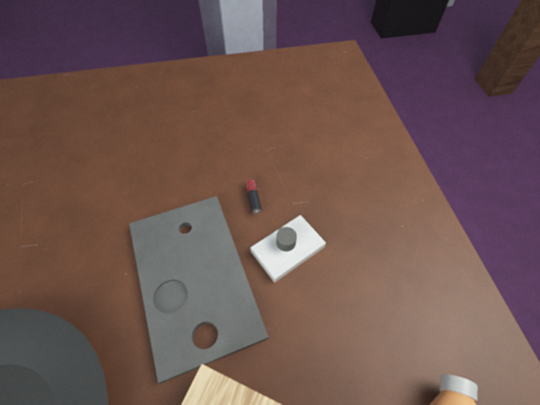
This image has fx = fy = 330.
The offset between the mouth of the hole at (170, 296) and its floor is 0.4 cm.
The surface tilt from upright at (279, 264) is 90°.
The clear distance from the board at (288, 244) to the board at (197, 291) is 1.7 cm.
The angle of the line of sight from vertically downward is 33°.
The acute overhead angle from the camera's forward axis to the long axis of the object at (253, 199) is 12°.
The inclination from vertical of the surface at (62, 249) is 90°.
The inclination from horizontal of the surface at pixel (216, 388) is 0°.
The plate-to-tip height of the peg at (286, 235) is 1.8 cm.
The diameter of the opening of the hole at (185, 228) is 1.7 cm.
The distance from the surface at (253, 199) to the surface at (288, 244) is 8.8 cm.
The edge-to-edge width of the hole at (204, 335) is 2.8 cm.
